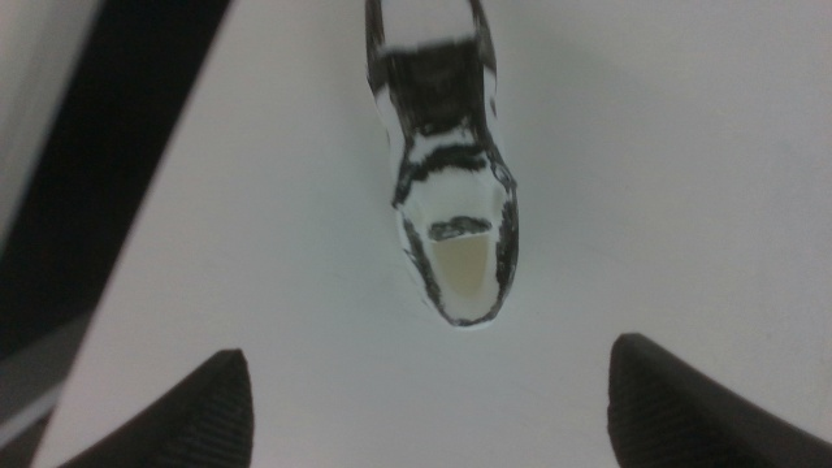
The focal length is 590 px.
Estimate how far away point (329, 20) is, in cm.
26.9
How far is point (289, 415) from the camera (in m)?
0.29
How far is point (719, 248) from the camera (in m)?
0.28
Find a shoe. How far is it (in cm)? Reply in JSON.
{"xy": [432, 70], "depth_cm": 22.2}
